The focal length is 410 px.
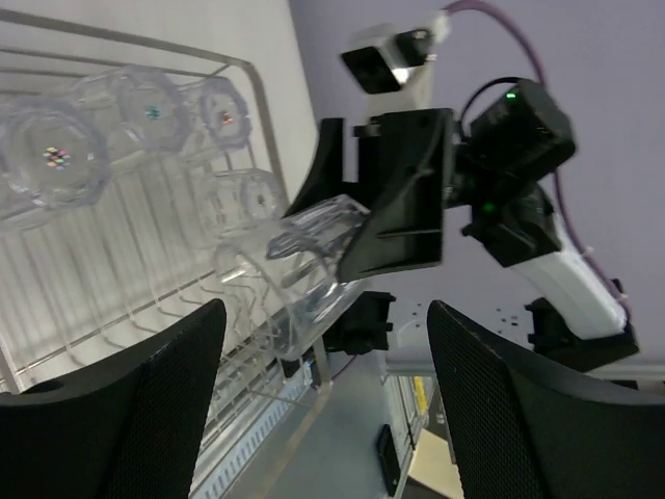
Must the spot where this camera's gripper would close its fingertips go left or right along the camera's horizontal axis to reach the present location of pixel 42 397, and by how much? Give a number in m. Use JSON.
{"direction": "left", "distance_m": 0.038}

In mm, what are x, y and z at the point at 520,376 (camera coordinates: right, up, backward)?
(35, -23, -75)

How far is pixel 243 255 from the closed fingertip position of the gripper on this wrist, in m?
0.093

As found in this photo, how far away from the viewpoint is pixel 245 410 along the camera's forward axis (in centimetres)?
51.4

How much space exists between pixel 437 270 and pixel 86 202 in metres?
0.750

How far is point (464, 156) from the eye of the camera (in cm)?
33.4

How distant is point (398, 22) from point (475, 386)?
2.779ft

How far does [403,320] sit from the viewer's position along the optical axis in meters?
0.598

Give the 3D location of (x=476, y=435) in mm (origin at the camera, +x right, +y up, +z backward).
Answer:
(33, -43, -94)

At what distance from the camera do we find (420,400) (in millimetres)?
1209

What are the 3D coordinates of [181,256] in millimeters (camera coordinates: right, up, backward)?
(-168, -5, -450)

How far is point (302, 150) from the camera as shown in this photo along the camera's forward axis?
73.9cm

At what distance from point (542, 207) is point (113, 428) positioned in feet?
1.331

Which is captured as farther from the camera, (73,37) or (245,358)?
(245,358)

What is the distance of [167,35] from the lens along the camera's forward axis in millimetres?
471

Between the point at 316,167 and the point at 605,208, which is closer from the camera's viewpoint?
the point at 316,167

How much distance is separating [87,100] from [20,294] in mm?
154

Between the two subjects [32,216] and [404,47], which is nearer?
[32,216]

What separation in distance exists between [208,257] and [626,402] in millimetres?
474

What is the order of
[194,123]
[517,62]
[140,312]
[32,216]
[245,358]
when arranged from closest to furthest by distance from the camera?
[32,216] < [194,123] < [140,312] < [245,358] < [517,62]

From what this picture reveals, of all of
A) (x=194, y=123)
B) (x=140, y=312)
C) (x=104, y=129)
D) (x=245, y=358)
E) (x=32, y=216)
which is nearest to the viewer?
(x=32, y=216)

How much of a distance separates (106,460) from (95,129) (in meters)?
0.245

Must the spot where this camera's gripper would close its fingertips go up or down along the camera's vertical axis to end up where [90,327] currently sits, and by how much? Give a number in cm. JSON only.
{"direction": "down", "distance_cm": 4.8}

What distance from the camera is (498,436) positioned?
82mm

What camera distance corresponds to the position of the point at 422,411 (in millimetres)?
1219

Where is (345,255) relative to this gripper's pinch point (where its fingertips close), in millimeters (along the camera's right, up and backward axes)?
(10, 16, -93)

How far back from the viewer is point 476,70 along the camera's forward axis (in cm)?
75.5
